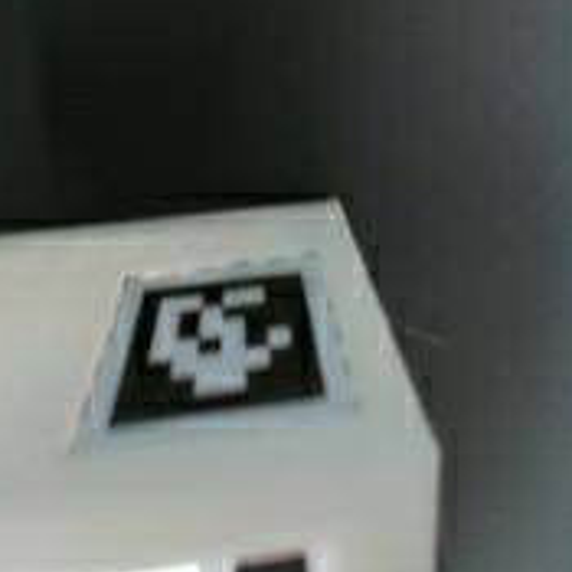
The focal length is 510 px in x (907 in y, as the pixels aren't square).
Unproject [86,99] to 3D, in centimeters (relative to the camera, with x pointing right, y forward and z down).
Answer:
(-3.0, 7.7, -1.6)

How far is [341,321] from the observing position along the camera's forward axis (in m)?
0.06

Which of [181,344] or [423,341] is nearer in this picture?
[181,344]

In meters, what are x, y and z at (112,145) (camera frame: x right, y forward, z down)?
(-0.026, 0.078, -0.012)

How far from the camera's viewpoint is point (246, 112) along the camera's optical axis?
7.9 cm

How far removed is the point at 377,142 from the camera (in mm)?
82

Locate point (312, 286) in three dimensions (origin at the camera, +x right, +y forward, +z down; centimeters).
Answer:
(0.3, 6.4, 0.0)

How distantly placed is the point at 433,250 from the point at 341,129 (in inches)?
0.78

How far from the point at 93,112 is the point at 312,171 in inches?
1.33

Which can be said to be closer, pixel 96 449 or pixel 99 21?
pixel 96 449

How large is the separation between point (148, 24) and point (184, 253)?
2.3cm

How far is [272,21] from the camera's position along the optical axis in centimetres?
7.7

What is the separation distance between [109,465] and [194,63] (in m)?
0.04

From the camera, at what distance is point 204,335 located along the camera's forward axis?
5.7 cm

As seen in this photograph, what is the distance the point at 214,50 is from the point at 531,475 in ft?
0.24

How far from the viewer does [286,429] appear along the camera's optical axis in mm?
45

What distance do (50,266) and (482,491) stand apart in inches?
3.03

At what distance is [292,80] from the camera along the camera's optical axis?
0.259ft

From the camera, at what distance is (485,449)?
0.10 meters

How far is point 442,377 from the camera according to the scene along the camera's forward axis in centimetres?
9.1
